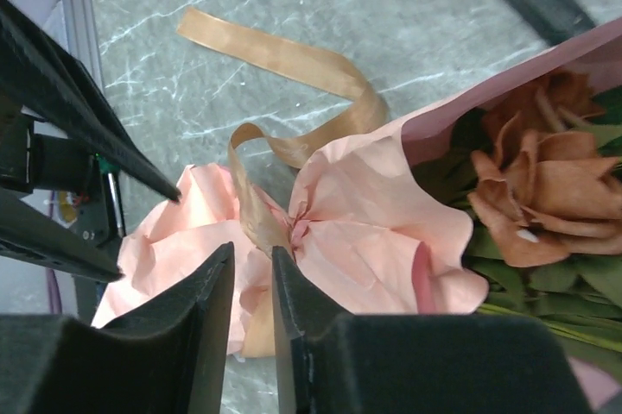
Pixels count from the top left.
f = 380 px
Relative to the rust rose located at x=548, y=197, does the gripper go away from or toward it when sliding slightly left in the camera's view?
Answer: Away from.
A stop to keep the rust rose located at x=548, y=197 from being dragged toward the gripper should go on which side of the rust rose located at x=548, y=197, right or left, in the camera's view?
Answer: Left.
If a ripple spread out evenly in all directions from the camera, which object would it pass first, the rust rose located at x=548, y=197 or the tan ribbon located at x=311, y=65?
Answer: The rust rose.
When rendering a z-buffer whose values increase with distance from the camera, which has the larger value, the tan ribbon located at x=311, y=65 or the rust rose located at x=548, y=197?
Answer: The tan ribbon.
